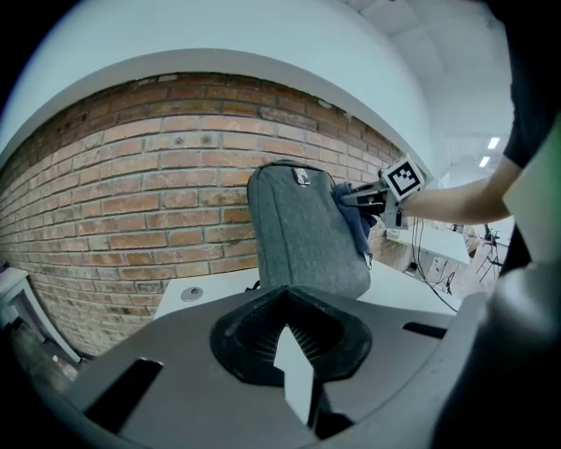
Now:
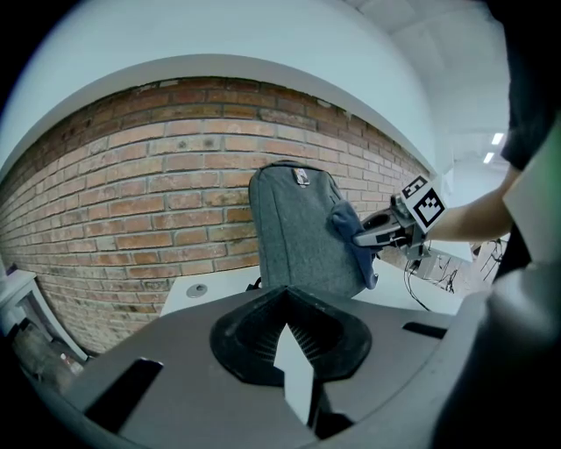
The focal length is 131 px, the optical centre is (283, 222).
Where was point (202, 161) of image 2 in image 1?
[200, 159]
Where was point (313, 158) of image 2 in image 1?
[313, 158]
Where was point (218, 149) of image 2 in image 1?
[216, 146]
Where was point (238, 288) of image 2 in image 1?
[236, 290]
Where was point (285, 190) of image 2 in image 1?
[285, 190]
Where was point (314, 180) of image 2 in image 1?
[314, 180]
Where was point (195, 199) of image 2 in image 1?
[190, 198]
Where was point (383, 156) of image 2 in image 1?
[382, 158]
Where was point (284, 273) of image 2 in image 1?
[285, 276]
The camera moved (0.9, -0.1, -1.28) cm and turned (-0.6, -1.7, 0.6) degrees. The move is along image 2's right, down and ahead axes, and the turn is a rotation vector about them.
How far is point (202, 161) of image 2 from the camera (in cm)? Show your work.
Match in image 1: (200, 159)
Lens distortion: too large to triangulate
Estimated depth ≈ 35.1 cm
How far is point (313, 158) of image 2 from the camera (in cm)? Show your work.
Match in image 1: (313, 158)
Lens distortion: small
Without the rotation = (313, 158) rotated by (0.6, 1.7, -0.6) degrees = (317, 155)
Shift in x = 317 - 313 = 4 px, too small to triangulate
Estimated depth ≈ 49.2 cm
